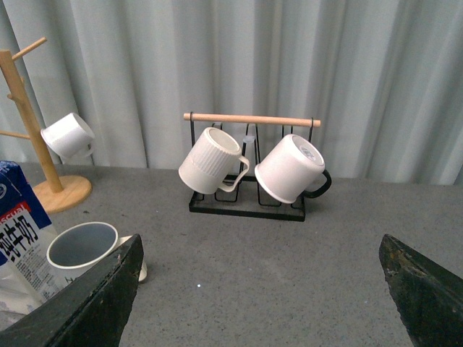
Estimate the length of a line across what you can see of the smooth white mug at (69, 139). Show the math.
True size ≈ 8.0 cm
Edges: (52, 150), (89, 128)
Size in pixels = sqrt((89 - 52)^2 + (150 - 128)^2) = 43 px
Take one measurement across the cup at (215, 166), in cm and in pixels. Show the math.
True size ≈ 11.4 cm
Edges: (198, 192), (233, 139)
Size in pixels = sqrt((233 - 198)^2 + (192 - 139)^2) = 64 px
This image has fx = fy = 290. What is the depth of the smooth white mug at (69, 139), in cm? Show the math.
Depth = focal length * true size / size in pixels = 290 * 8.0 / 43 = 54.0 cm
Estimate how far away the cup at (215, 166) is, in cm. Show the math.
Depth = focal length * true size / size in pixels = 290 * 11.4 / 64 = 51.7 cm
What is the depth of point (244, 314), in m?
0.38
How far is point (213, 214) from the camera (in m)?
0.56
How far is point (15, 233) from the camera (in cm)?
31.7
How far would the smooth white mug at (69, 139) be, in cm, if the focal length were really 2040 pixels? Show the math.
Depth = focal length * true size / size in pixels = 2040 * 8.0 / 43 = 379.5 cm
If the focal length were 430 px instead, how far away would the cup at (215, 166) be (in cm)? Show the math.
Depth = focal length * true size / size in pixels = 430 * 11.4 / 64 = 76.6 cm
